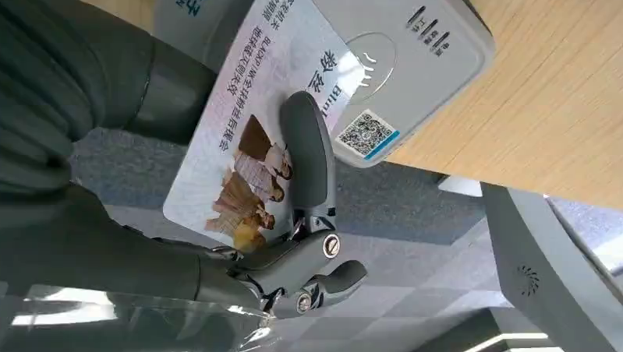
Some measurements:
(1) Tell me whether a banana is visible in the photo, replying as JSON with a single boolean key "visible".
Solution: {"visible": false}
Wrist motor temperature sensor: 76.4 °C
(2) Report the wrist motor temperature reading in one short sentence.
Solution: The wrist motor temperature is 76.4 °C.
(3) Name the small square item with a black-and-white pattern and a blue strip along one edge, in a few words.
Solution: a QR code sticker
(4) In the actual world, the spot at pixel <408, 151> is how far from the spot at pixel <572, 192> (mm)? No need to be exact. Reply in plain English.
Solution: That's roughly 173 millimetres.
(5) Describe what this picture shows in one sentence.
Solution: A dark robotic hand holds a printed card with a picture of people on it next to a pale grey device on a light wooden surface, with a grey carpeted floor below.
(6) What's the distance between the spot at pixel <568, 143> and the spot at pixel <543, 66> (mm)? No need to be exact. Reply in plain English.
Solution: Roughly 82 millimetres in a straight line.
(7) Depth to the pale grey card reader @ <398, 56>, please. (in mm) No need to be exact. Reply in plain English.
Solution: I'd estimate 136 millimetres.
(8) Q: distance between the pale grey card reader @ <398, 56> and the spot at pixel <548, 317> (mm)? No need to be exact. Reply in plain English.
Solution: Roughly 1238 millimetres.
